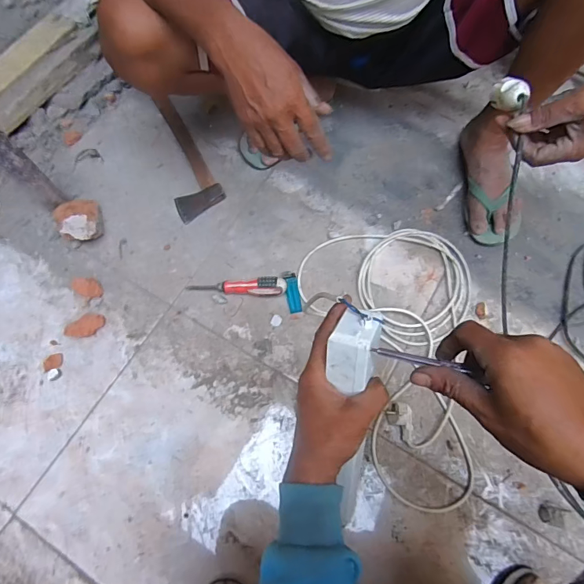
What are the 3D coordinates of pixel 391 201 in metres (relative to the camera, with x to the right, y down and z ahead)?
(0.198, -0.181, 0.806)

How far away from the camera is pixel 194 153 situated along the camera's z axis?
2.785 feet

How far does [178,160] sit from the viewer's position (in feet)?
2.773

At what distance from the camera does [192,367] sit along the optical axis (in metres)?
0.699

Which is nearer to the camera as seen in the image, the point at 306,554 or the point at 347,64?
the point at 306,554

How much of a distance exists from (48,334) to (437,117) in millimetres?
892

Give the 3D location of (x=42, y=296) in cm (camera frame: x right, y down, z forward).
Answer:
(-46.2, 0.8, 74.8)

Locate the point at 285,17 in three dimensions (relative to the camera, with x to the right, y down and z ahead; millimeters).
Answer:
(-9, -407, 600)

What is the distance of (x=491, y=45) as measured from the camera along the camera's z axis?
1.983ft

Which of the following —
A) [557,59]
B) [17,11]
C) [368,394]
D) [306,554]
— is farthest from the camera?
[17,11]

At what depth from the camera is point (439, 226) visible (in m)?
0.787

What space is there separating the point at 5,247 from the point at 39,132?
0.876ft

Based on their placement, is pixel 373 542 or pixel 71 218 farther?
pixel 71 218

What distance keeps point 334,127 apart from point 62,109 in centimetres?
59.8

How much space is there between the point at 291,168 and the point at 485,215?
38.5 centimetres

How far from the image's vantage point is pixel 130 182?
0.832m

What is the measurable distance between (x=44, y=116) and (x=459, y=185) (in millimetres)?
891

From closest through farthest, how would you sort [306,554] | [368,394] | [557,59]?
[306,554] < [368,394] < [557,59]

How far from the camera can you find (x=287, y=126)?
1.582 ft

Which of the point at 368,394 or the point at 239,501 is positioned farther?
the point at 239,501

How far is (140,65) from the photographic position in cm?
54.8

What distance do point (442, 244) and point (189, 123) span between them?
590mm

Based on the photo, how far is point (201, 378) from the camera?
0.692m
